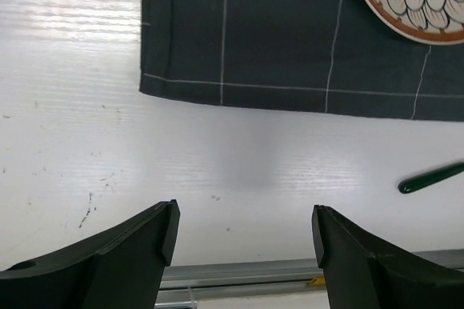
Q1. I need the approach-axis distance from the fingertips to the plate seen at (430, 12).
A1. About 19.8 cm.

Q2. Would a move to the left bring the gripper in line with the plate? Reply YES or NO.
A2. NO.

